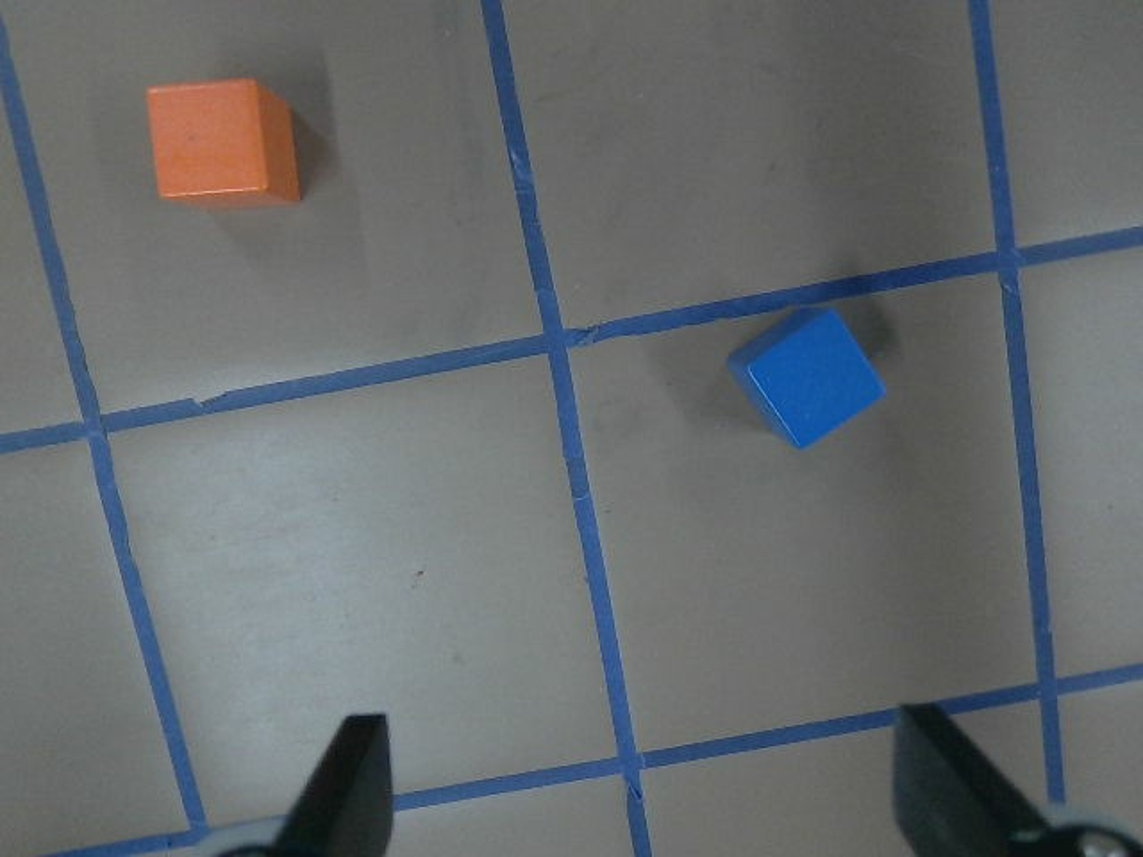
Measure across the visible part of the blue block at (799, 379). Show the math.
Real size ≈ 5.3 cm
Endpoints: (758, 408), (856, 342)
Size in the image = sqrt((856 - 758)^2 + (408 - 342)^2) = 118 px
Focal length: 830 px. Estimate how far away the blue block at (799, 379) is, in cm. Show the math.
Distance from the camera = focal length * real size / size in the image = 830 * 5.3 / 118 = 37.3 cm
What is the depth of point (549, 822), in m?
0.470
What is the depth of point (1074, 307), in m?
0.432
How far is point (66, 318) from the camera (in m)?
0.425
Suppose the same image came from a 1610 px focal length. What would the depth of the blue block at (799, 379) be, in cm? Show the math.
Distance from the camera = focal length * real size / size in the image = 1610 * 5.3 / 118 = 72.3 cm
